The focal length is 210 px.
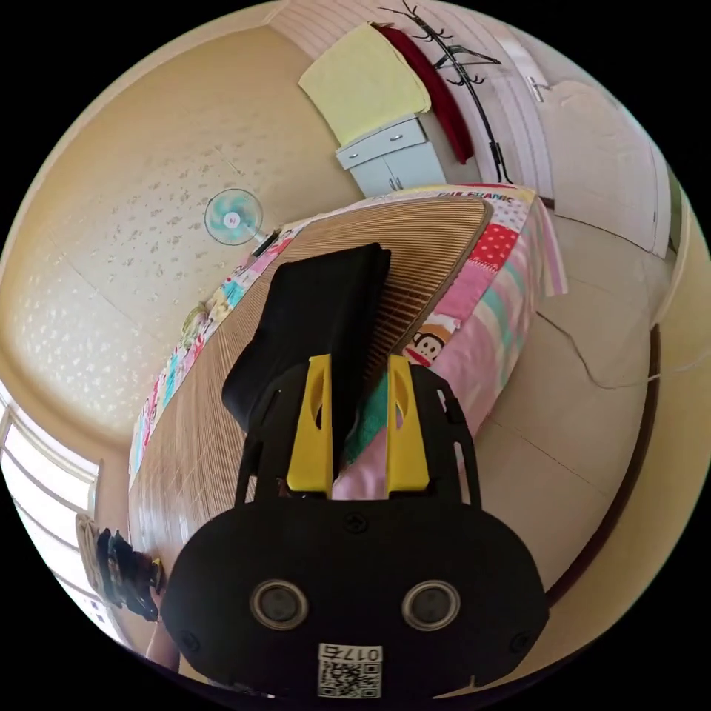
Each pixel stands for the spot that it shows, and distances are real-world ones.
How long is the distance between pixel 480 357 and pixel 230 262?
70.91 inches

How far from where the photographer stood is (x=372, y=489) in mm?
240

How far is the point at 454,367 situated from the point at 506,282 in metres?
0.159

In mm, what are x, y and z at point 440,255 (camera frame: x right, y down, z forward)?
(146, -183, 306)

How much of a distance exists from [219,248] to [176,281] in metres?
0.419

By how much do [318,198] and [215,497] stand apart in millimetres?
2112

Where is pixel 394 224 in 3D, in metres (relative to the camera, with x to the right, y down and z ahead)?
(0.097, -0.332, 0.427)

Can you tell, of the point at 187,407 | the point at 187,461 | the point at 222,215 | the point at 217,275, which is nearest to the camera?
the point at 187,461

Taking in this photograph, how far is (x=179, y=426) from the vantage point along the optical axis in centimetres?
57.5

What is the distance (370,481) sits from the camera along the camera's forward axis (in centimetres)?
23.8

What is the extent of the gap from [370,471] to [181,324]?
1.837m

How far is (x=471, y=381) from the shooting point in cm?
23.0

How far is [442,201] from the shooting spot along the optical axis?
0.366 meters

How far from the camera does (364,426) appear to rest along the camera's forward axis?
0.253 metres

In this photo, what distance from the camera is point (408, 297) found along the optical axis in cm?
30.3

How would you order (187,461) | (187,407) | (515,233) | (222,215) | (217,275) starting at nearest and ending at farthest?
(515,233), (187,461), (187,407), (222,215), (217,275)

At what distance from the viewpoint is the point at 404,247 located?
1.200 ft

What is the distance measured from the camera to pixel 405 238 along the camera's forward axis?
38.0 centimetres

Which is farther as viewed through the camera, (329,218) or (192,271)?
(192,271)

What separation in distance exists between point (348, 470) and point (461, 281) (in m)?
0.302

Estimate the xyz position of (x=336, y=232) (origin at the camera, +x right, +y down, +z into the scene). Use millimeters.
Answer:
(-56, -429, 601)

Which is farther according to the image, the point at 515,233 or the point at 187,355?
the point at 187,355

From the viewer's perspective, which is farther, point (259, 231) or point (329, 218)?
point (259, 231)
